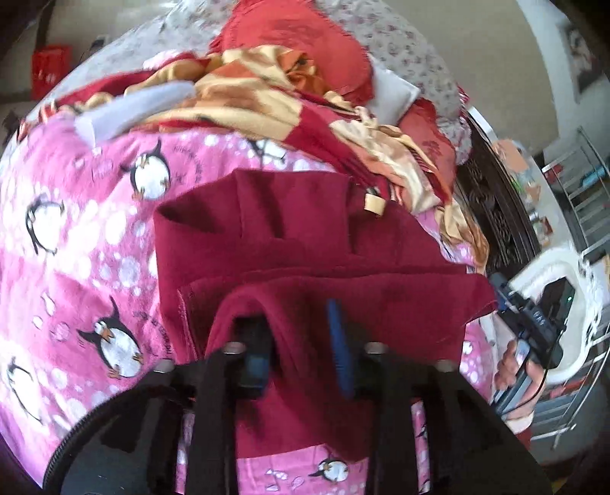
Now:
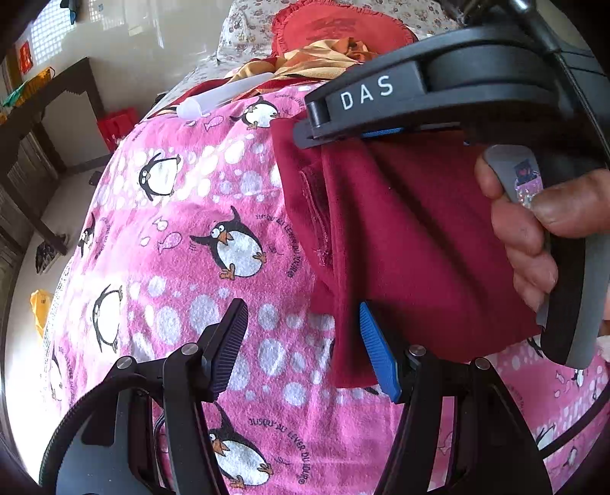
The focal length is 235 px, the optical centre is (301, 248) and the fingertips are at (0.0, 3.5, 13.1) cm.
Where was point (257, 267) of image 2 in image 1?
[137, 368]
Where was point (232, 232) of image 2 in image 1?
[113, 329]
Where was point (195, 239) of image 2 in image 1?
[81, 335]
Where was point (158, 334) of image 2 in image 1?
[72, 417]
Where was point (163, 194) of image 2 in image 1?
[47, 250]
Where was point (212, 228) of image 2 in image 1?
[95, 322]
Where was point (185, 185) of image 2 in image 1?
[67, 246]
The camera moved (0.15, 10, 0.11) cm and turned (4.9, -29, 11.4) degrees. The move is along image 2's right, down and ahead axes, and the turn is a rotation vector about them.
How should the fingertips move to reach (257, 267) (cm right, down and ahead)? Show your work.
Same point in image 1: (137, 368)
Lens distortion: too large to triangulate
Depth by eye ≈ 14.7 cm
Right of the camera = (x - centre x) · depth / focal length = (257 - 301) · 14.7 / 235 = -2.8 cm
Down from the camera = (y - centre y) · depth / focal length = (267 - 248) · 14.7 / 235 = 1.2 cm
Offset = (right, down, depth) - fingertips = (-2.8, 1.2, 14.7) - (0.0, 3.5, 13.1) = (-2.8, -2.3, 1.6) cm
If I closed now, would that point be between the fingertips? no
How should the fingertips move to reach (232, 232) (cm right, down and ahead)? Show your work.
Same point in image 1: (113, 329)
Lens distortion: too large to triangulate
Depth by eye ≈ 15.9 cm
Right of the camera ≈ -4.8 cm
Down from the camera ≈ -1.2 cm
Offset = (right, down, depth) - fingertips = (-4.8, -1.2, 15.9) - (0.0, 3.5, 13.1) = (-4.8, -4.7, 2.8) cm
If I closed now, would that point be between the fingertips? no
